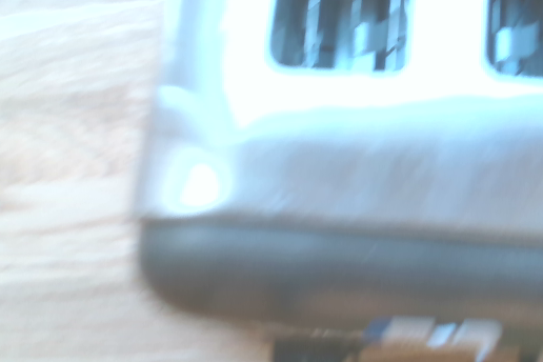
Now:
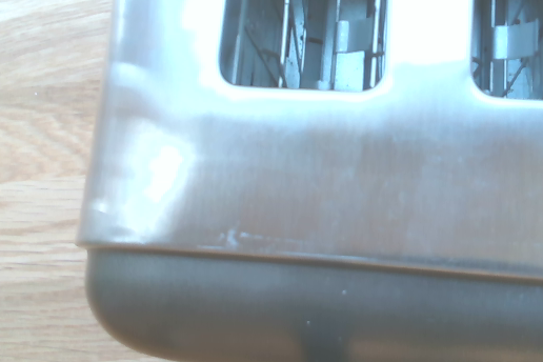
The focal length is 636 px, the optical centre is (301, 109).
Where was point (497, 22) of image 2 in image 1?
[497, 28]
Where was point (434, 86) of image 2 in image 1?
[450, 71]
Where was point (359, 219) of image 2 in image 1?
[387, 185]
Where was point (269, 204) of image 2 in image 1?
[309, 173]
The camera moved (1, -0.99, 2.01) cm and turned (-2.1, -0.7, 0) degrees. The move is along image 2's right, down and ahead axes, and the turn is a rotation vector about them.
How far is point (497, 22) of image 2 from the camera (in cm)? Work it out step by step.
Same point in image 1: (497, 28)
Lens distortion: small
Without the rotation = (497, 28) rotated by (2.1, 0.7, 0) degrees = (507, 4)
Disparity in y = 4 - 22 = -18 px
Pixels from centre = 4 - 109 = -105 px
Depth = (focal length · move down - pixels from centre · move ahead) / disparity = (636 · (-0.99) - (-105) · 2.01) / (-18) = (-629.64 - (-211.05)) / (-18) = -418.59 / (-18) = 23.3 cm
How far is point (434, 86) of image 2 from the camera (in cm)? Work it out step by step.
Same point in image 1: (450, 71)
Lens distortion: small
Without the rotation = (450, 71) rotated by (2.1, 0.7, 0) degrees = (459, 47)
Disparity in y = 47 - 86 = -39 px
Pixels from centre = 47 - 109 = -62 px
Depth = (focal length · move down - pixels from centre · move ahead) / disparity = (636 · (-0.99) - (-62) · 2.01) / (-39) = (-629.64 - (-124.62)) / (-39) = -505.02 / (-39) = 12.9 cm
